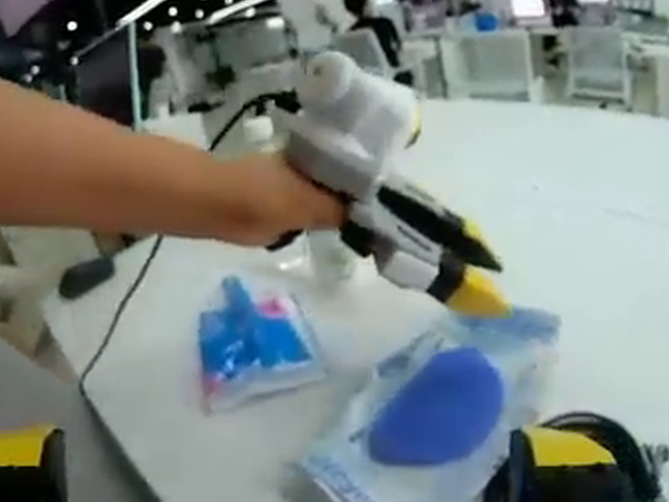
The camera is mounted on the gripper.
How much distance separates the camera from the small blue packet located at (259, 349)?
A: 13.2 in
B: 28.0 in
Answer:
A
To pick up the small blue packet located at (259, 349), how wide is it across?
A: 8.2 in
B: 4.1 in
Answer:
B
